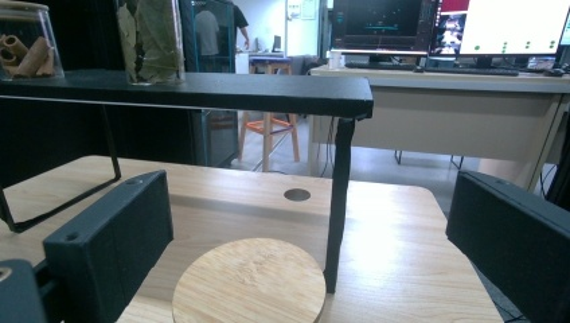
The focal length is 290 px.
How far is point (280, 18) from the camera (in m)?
4.235
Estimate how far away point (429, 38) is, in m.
1.741
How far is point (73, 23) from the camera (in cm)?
126.5
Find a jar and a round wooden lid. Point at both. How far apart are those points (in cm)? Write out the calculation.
Jar: pixel (147, 16), depth: about 28.5 cm
Round wooden lid: pixel (254, 281), depth: about 12.4 cm
Difference in the image plane: about 22.8 cm
Depth difference = 28.5 - 12.4 = 16.1 cm
Total distance = sqrt(difference in the image plane^2 + depth difference^2) = sqrt(22.8^2 + 16.1^2) = 27.9 cm
